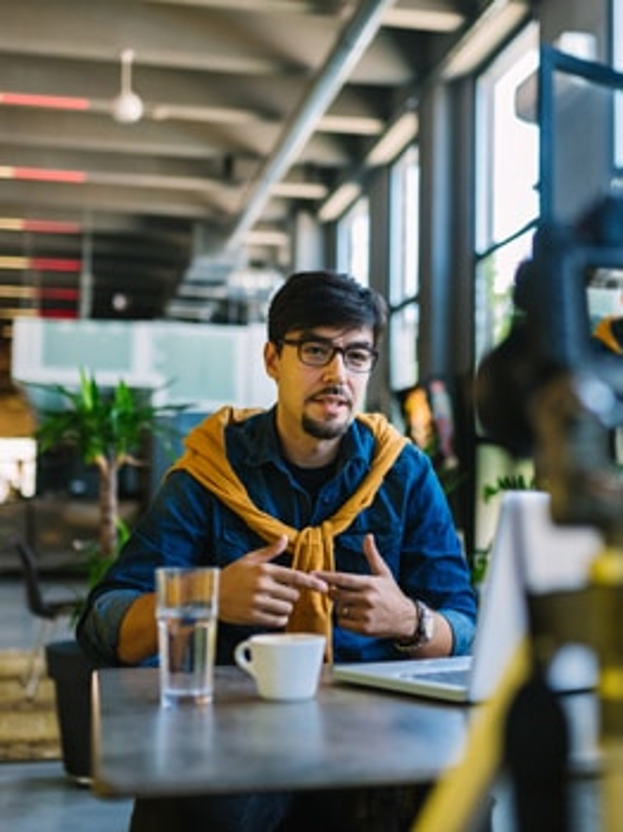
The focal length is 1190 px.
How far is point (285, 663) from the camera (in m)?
1.314
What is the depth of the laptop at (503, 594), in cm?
115.3
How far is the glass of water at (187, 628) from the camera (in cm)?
129.4
